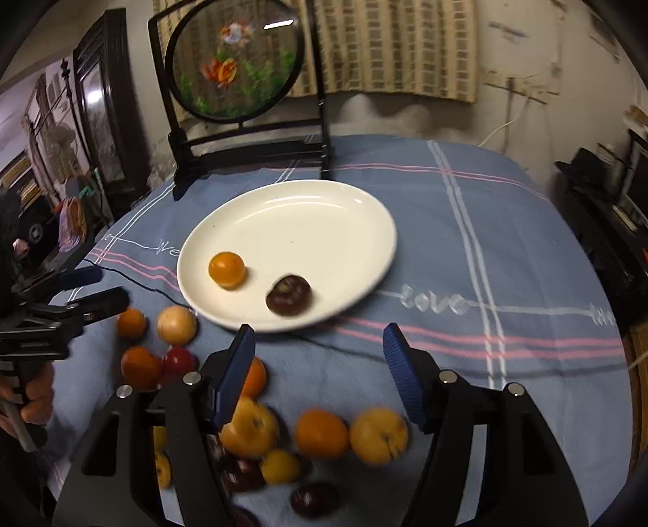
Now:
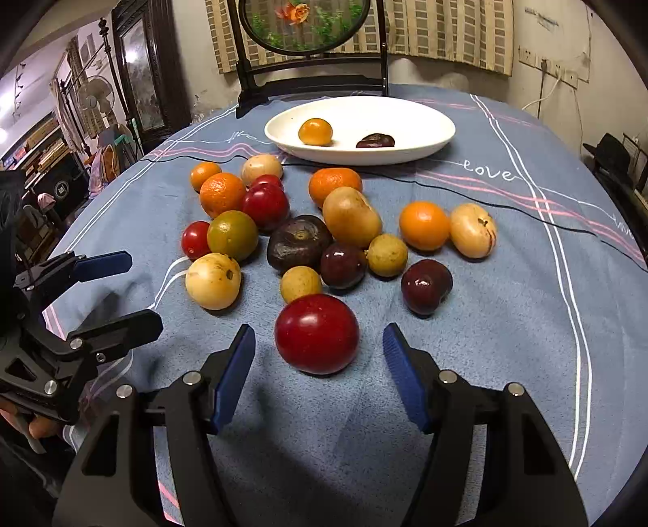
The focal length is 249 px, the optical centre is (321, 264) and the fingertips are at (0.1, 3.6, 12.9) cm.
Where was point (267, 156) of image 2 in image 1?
[181, 307]
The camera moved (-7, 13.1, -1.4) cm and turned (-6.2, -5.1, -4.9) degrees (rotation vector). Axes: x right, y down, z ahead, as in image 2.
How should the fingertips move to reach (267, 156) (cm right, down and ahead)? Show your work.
In image 1: (181, 307)
Lens distortion: too large to triangulate
Depth by eye ≈ 24.8 cm
Right of the camera ≈ -5.8 cm
Down from the camera ≈ -11.8 cm
From the fingertips = (right, down, depth) - fingertips = (-5.8, -11.8, 24.8) - (0.1, 3.6, 12.9) = (-5.9, -15.4, 11.9) cm
Would the fingertips close on that exact spot? no
